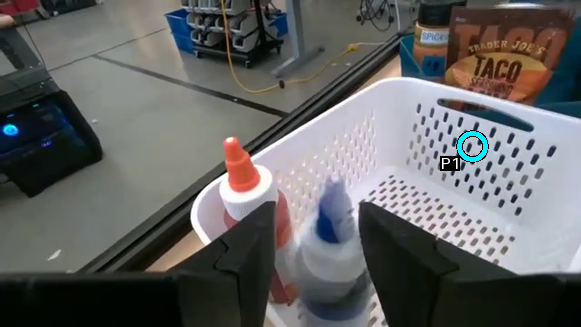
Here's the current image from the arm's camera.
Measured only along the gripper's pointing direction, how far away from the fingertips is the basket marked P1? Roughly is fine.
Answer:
The gripper's remaining advance to be level with the basket marked P1 is 11 cm.
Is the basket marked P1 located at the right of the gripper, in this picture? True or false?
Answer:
True
